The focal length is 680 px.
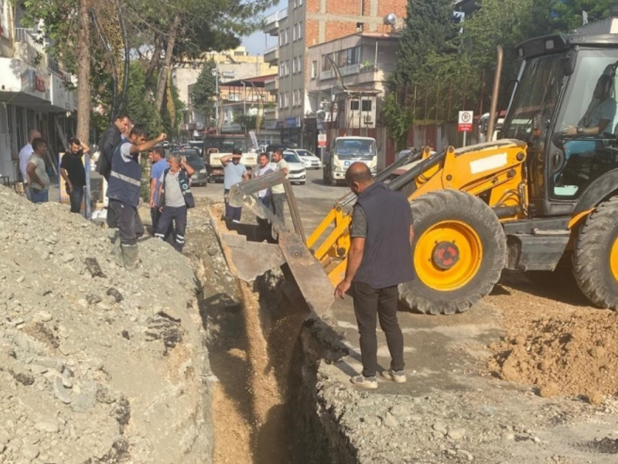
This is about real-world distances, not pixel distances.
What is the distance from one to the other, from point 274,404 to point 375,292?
94.1 inches

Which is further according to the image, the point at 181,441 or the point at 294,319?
the point at 294,319

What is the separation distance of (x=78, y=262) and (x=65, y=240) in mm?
711

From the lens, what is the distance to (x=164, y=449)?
170 inches

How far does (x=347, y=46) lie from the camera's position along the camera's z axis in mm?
50890

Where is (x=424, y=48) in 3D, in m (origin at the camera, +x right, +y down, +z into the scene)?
(7.26, -11.61, 43.15)

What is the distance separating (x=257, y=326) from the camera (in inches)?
338

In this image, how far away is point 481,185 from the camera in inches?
275

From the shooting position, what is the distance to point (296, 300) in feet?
20.6

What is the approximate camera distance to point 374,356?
16.0 feet

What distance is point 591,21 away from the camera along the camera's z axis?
85.9 ft

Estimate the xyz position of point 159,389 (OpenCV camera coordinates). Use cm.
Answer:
(-109, 114, 485)

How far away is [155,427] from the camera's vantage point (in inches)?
175

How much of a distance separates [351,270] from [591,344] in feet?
6.68

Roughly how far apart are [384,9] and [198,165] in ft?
132

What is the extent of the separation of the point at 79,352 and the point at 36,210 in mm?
3534

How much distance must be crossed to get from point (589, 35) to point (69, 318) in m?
5.46

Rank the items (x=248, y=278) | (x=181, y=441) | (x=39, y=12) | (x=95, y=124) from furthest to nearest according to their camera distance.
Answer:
(x=95, y=124) → (x=39, y=12) → (x=248, y=278) → (x=181, y=441)

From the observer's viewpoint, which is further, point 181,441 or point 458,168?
point 458,168

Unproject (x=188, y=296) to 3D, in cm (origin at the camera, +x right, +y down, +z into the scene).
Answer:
(-131, 70, 728)

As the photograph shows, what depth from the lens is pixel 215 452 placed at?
5.82 meters

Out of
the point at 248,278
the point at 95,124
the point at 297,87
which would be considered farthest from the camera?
the point at 297,87

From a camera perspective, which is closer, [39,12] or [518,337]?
[518,337]
